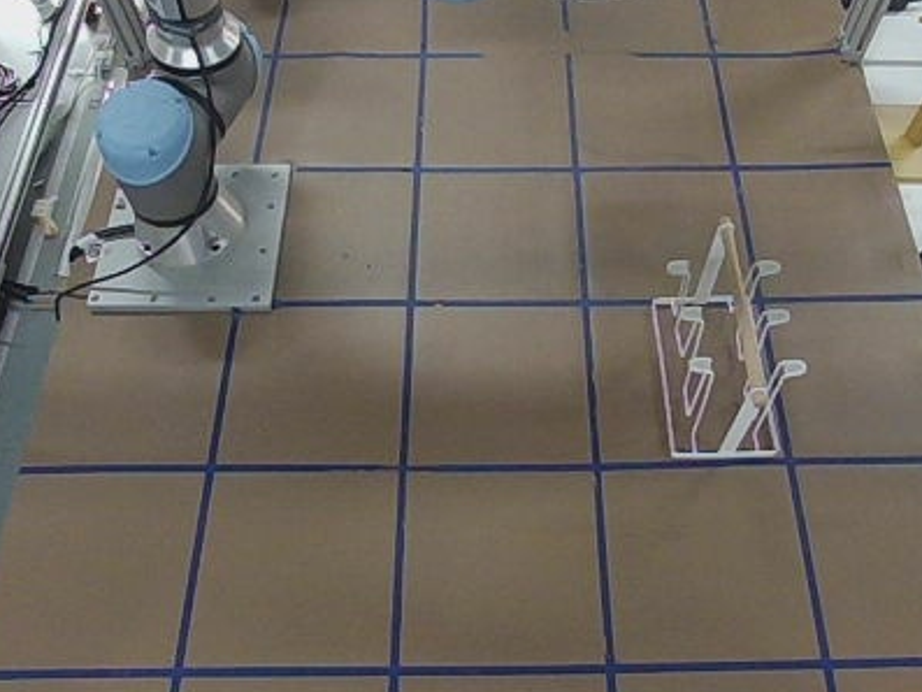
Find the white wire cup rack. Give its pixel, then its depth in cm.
(721, 379), 110.7 cm
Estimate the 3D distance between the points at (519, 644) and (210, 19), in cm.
81.8
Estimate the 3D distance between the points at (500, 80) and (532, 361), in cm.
51.8
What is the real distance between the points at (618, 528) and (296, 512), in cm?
38.8
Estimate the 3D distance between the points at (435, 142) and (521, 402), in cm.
45.8
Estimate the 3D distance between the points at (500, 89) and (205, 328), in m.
0.60
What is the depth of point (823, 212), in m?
1.25
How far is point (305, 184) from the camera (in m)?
1.29
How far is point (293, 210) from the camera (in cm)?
125.7
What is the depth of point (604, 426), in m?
1.09
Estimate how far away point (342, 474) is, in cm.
105.6
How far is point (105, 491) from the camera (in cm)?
105.1
